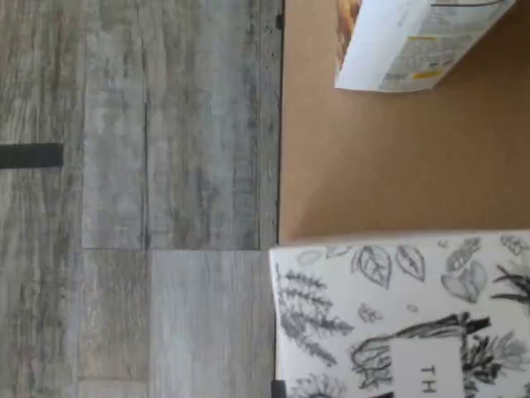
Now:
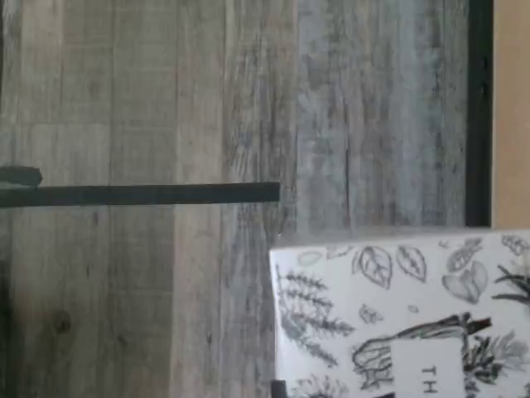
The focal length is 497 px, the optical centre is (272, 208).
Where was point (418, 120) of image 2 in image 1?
[230, 69]
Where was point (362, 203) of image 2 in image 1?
[163, 169]
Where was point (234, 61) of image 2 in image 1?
out of view
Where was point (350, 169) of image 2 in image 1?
[149, 127]
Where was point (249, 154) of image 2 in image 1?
[27, 109]
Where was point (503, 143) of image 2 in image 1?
[292, 85]
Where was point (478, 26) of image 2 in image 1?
out of view
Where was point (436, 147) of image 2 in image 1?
[250, 101]
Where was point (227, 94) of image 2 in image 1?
[3, 36]
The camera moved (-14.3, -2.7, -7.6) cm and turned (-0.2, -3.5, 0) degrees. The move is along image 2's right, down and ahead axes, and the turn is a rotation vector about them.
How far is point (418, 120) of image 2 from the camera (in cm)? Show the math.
In image 1: (230, 69)
Lens distortion: small
Without the rotation = (230, 69) rotated by (0.2, 3.5, 0) degrees = (260, 68)
Disparity in x = 260 - 418 = -158 px
Pixels from centre = 260 - 272 = -12 px
Depth = (focal length × move right - pixels from centre × move ahead) / disparity = (497 × (-14.3) - (-12) × (-7.6)) / (-158) = (-7107.1 - 91.2) / (-158) = -7198.3 / (-158) = 45.6 cm
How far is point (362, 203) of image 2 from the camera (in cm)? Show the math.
In image 1: (163, 169)
Lens distortion: small
Without the rotation = (163, 169) rotated by (0.2, 3.5, 0) degrees = (194, 168)
Disparity in x = 194 - 362 = -168 px
Pixels from centre = 194 - 272 = -78 px
Depth = (focal length × move right - pixels from centre × move ahead) / disparity = (497 × (-14.3) - (-78) × (-7.6)) / (-168) = (-7107.1 - 592.8) / (-168) = -7699.9 / (-168) = 45.8 cm
